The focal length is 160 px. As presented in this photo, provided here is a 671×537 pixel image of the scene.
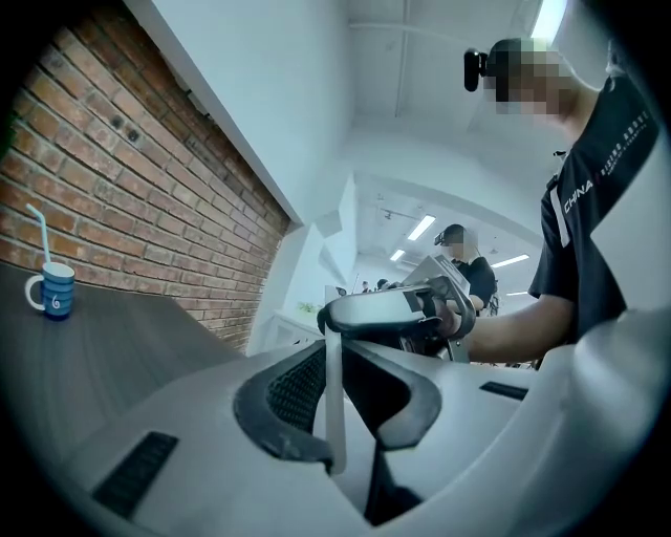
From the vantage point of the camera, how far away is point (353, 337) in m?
0.117

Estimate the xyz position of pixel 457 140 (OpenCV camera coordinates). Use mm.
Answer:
(1519, -1543, 1346)

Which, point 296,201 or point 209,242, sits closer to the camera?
point 209,242

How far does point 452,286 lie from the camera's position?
0.137 m

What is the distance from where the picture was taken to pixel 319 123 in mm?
924

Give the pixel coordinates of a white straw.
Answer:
(332, 424)

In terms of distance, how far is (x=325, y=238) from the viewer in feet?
5.726

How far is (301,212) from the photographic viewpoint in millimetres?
1136

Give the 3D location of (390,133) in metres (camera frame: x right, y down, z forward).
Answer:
(0.653, -1.529, 1.474)

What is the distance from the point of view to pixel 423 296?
0.141 m

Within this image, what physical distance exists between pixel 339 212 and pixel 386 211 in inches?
104.26

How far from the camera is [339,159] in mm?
1375

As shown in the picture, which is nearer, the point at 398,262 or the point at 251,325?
the point at 251,325

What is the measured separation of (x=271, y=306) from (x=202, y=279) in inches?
22.49

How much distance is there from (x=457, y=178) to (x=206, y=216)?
80.24 inches

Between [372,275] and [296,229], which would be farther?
[372,275]

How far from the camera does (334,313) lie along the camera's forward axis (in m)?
0.112

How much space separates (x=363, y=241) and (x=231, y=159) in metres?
4.906
